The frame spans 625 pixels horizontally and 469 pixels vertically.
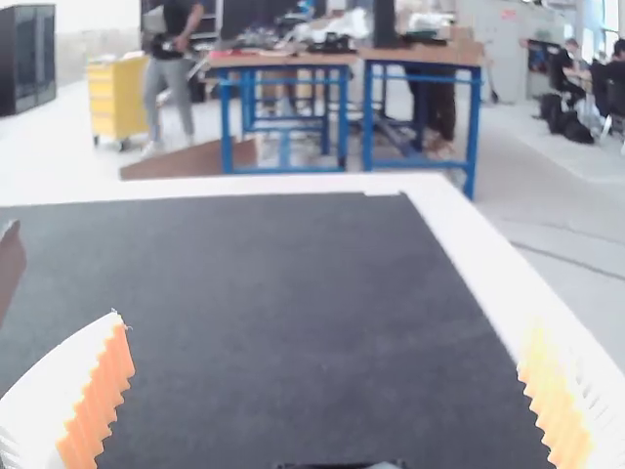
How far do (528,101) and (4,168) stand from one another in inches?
274.32

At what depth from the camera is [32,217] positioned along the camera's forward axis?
89.8cm

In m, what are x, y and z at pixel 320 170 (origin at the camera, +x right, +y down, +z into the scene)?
(0.005, -0.448, 3.171)

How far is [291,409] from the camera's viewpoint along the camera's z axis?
0.44 m

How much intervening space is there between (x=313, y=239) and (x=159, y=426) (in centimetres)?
43.9

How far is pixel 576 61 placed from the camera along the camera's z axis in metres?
6.36

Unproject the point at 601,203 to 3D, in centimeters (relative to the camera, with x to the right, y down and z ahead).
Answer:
(214.8, -32.6, 358.1)

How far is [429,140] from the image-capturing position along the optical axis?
4.22 metres

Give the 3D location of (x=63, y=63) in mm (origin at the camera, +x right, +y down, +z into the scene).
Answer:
(-3738, -2679, 6576)

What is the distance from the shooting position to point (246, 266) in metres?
0.71

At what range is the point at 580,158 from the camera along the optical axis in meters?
4.84

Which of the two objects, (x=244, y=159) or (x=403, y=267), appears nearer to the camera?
(x=403, y=267)

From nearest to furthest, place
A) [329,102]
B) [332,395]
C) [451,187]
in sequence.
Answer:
1. [332,395]
2. [451,187]
3. [329,102]

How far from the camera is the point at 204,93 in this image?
654.9cm

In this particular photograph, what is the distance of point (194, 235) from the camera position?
80.9cm

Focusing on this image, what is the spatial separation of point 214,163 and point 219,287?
2.63 metres

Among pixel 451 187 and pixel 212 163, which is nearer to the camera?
pixel 451 187

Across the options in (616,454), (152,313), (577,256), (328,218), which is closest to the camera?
(616,454)

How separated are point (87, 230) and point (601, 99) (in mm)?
6186

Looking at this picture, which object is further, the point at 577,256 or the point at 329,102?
the point at 329,102

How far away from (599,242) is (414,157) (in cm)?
139.3

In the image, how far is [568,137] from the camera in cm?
570.7

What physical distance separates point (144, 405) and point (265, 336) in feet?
0.53
